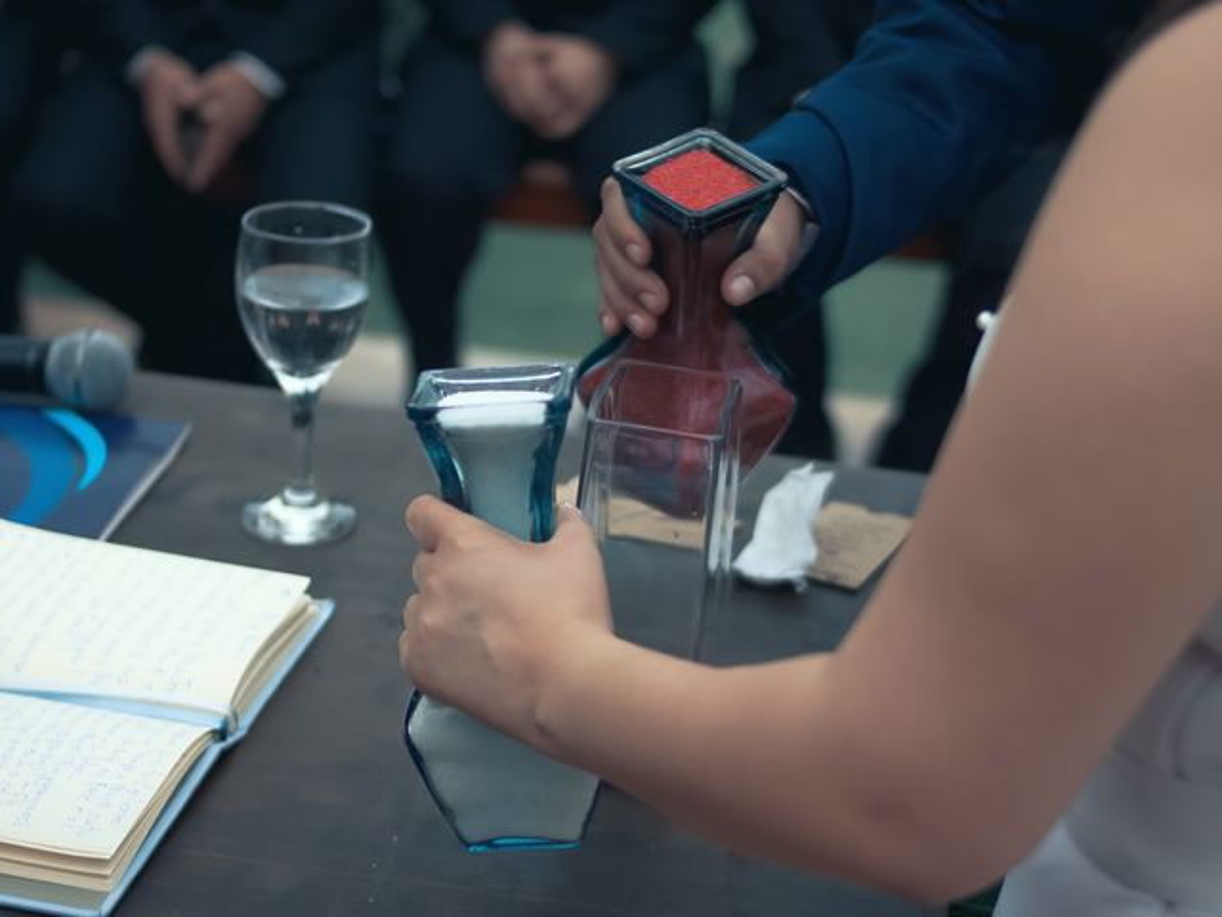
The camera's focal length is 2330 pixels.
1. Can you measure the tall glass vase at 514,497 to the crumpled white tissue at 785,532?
Straight line: 27.9 cm.
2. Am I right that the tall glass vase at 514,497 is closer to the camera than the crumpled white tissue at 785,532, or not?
yep
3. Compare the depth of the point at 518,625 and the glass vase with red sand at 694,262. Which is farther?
The glass vase with red sand at 694,262 lies farther out.
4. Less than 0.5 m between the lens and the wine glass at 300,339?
nope
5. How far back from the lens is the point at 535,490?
Approximately 95.8 cm.
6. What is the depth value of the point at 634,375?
Around 107.5 cm.
